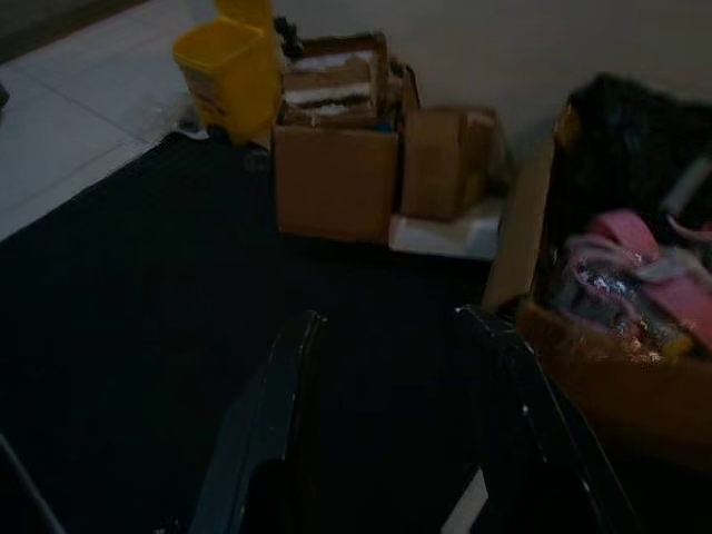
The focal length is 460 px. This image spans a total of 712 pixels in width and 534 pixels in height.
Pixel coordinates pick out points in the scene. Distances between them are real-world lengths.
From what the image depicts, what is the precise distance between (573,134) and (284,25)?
0.599m

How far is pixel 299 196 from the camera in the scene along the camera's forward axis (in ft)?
3.151

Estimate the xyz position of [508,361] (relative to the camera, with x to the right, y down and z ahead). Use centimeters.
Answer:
(2.7, 1.7, 8.3)

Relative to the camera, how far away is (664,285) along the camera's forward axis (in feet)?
1.678

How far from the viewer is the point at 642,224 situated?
604 mm

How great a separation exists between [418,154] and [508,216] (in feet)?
0.710

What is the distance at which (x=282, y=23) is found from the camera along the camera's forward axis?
3.009ft

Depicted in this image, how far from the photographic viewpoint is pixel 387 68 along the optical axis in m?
0.925

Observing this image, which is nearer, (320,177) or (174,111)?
(320,177)

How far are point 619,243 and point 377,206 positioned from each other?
465 mm

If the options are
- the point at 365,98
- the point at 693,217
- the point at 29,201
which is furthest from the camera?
the point at 29,201

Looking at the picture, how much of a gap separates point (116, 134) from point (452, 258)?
3.544 feet

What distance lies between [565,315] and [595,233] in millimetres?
143

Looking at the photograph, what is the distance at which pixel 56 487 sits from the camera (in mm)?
775

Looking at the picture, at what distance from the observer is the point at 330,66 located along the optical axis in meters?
0.861

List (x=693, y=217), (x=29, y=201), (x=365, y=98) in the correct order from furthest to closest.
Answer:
(x=29, y=201) > (x=365, y=98) > (x=693, y=217)

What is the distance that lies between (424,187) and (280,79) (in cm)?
35.0

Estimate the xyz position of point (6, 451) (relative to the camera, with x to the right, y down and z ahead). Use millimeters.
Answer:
(-641, 332, 814)

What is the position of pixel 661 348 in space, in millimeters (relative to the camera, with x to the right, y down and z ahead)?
(340, 94, 517)

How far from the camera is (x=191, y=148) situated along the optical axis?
4.397 ft

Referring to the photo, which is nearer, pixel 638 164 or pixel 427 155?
pixel 638 164

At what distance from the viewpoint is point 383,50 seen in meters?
0.942
